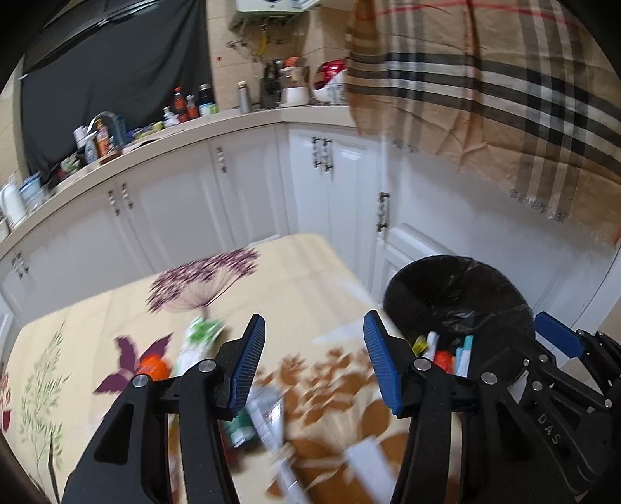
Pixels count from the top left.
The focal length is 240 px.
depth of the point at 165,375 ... 0.16 metres
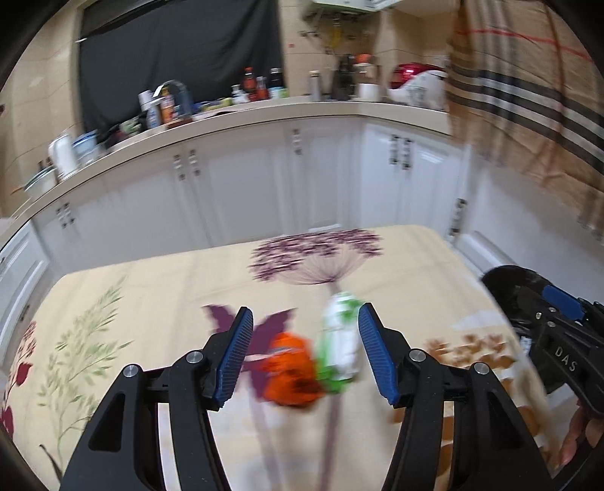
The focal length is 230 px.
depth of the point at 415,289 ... 0.23 metres
